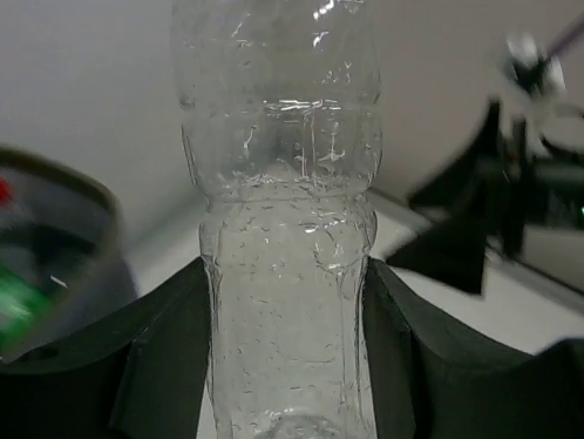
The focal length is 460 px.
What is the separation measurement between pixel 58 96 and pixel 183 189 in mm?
304

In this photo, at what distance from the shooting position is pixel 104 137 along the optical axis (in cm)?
66.1

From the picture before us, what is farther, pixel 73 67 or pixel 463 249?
pixel 73 67

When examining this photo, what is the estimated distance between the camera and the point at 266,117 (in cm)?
14.6

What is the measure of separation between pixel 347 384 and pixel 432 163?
0.732 meters

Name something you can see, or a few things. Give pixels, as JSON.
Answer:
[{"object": "clear bottle", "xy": [280, 224]}]

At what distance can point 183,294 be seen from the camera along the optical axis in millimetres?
109

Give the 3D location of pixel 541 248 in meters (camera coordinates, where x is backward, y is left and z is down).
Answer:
(-0.777, -0.431, 0.050)

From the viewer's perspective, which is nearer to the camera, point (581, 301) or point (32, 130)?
point (32, 130)

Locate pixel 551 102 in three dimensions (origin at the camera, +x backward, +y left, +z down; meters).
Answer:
(-0.281, -0.164, -0.074)

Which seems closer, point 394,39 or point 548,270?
point 394,39

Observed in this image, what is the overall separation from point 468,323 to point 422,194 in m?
0.356

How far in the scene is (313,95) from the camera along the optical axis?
0.491ft

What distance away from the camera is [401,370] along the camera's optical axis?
0.253 ft

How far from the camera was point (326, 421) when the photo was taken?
13.6cm

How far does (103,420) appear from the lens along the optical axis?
65mm

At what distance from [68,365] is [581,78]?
0.691m

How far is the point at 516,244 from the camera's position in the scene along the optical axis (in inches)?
12.89
